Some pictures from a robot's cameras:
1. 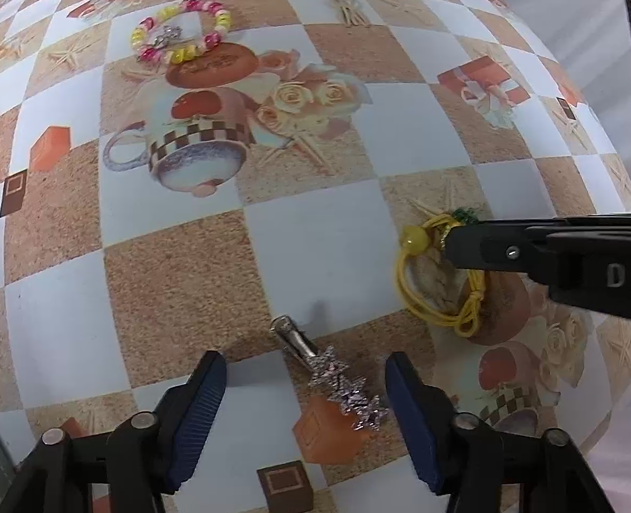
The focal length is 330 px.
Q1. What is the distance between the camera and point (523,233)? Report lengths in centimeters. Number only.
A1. 10.2

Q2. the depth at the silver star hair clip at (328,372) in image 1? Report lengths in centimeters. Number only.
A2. 12.1

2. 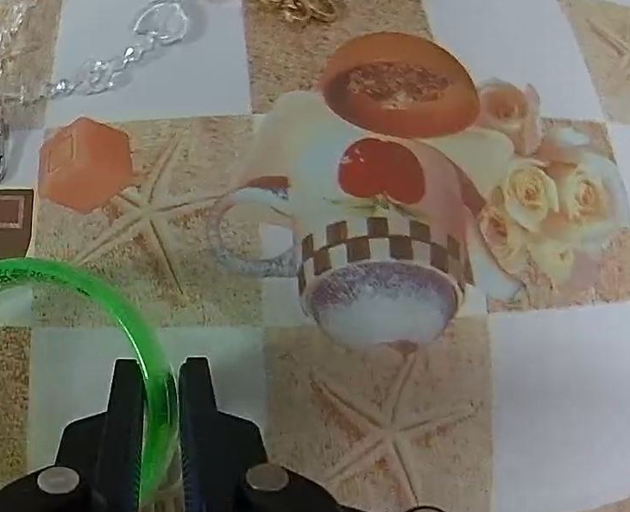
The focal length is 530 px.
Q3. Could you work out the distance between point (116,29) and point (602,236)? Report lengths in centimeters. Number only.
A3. 17.9

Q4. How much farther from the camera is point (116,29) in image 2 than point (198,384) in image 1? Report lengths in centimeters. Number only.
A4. 7.1

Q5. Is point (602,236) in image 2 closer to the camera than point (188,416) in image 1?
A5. no

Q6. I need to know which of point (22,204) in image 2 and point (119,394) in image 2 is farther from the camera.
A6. point (22,204) in image 2

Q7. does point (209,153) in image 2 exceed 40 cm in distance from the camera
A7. no

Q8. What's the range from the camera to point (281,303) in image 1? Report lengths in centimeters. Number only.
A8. 13.0

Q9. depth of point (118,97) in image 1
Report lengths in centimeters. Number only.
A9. 14.2

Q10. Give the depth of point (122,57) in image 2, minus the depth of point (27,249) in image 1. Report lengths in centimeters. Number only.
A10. 4.4

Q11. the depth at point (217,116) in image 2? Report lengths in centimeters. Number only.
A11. 15.6

